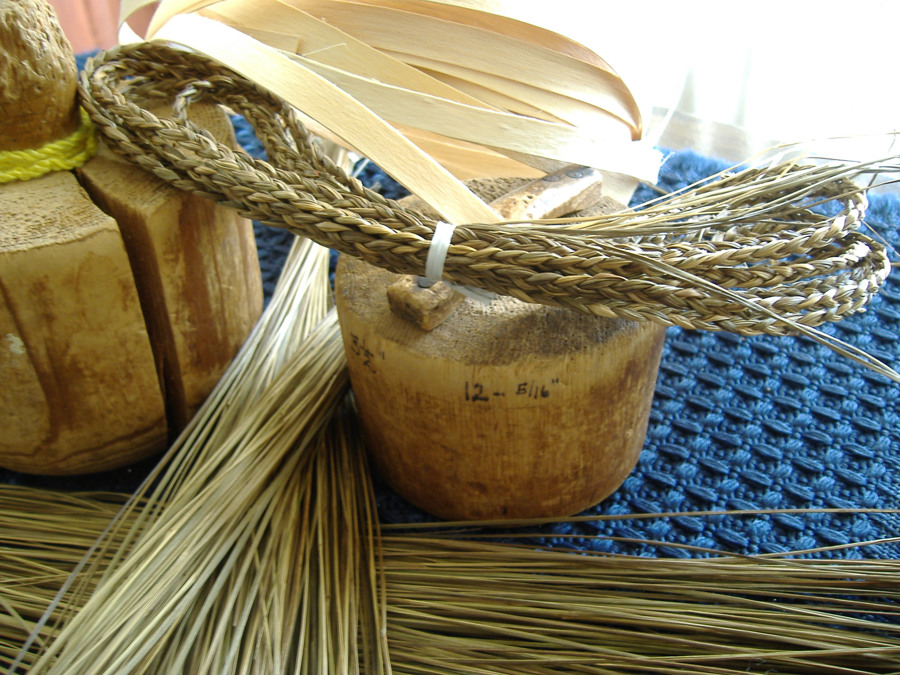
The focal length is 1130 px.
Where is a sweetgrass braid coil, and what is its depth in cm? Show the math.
Location: (552, 264)
Opposite edges: (93, 119), (874, 289)
Apparent size = sqrt((874 - 93)**2 + (289 - 119)**2) = 799 px
Actual size ~ 21.0 cm
Distance = focal length * actual size / apparent size = 1130 * 21.0 / 799 = 29.7 cm
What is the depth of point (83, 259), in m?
0.319
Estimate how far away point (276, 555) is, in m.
0.324
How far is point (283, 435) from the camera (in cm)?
35.2
